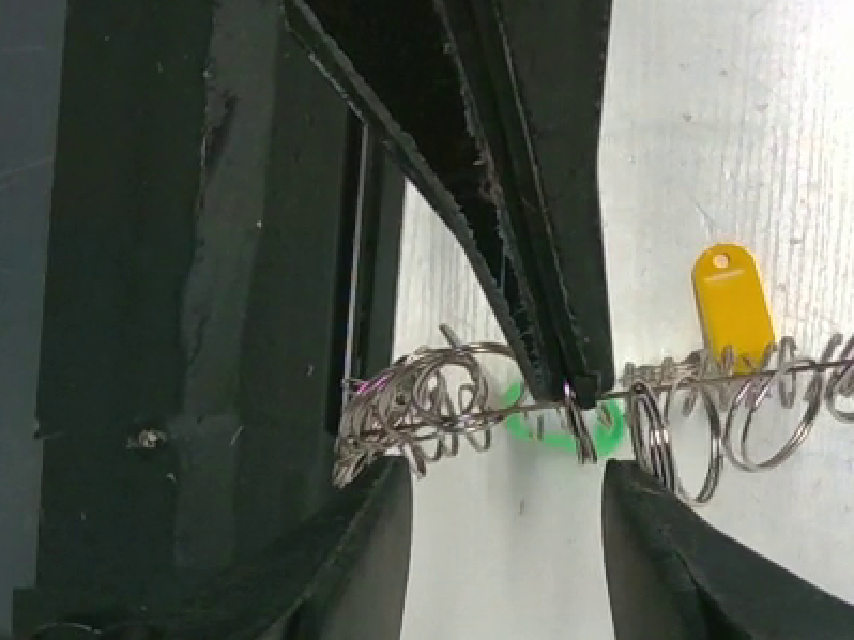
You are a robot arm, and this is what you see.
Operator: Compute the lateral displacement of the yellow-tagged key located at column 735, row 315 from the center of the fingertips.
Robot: Right: 0.08 metres
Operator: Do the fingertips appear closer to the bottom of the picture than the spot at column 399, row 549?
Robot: No
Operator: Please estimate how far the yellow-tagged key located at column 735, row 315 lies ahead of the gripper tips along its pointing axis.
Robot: 0.13 metres
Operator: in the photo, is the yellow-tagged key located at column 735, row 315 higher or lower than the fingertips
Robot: Higher
